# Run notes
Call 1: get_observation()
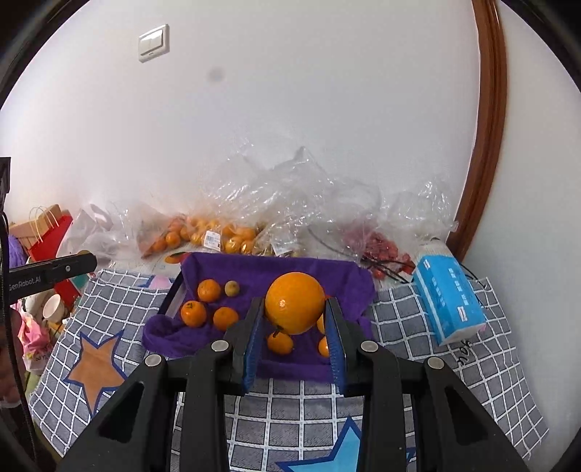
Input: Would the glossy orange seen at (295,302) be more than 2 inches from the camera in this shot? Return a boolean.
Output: True
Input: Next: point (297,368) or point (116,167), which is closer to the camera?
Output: Point (297,368).
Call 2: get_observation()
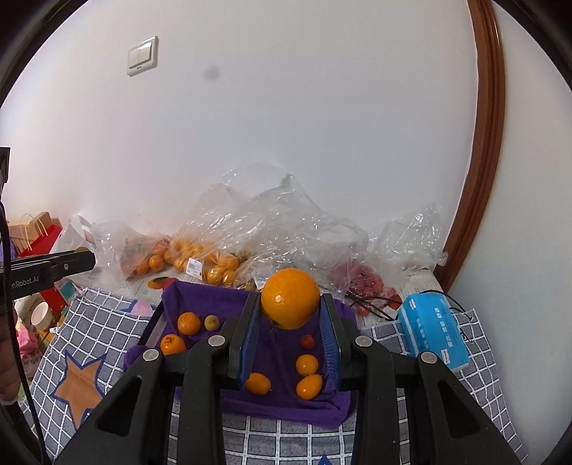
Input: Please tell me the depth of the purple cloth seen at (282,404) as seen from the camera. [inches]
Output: 9.7 inches.
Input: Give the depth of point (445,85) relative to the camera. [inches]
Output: 11.4 inches.
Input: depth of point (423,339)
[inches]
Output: 10.7 inches.
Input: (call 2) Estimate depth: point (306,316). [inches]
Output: 4.3 inches.
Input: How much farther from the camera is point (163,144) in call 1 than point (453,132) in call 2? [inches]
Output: 3.6 inches.
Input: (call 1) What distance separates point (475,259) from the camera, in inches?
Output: 18.3 inches.
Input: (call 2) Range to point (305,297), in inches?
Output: 4.3 inches.
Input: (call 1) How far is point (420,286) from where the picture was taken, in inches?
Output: 13.8 inches.
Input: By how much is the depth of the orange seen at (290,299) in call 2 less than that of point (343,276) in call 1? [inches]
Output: 11.1 inches.
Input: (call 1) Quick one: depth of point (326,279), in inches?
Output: 15.3 inches.
